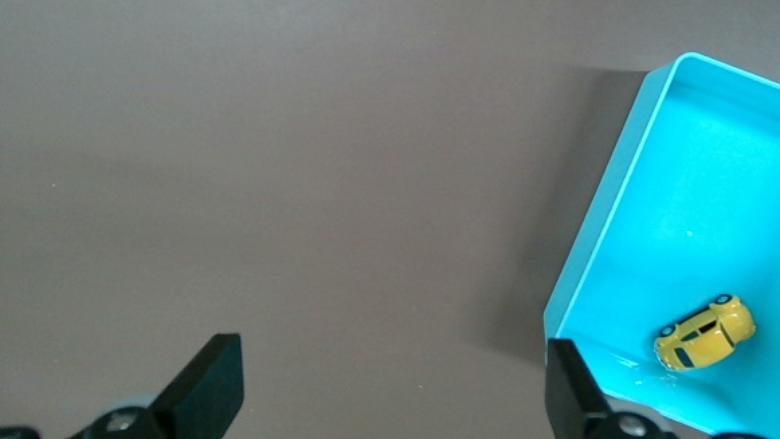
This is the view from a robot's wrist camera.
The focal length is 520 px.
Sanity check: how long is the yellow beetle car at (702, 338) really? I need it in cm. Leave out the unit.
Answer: 10.4
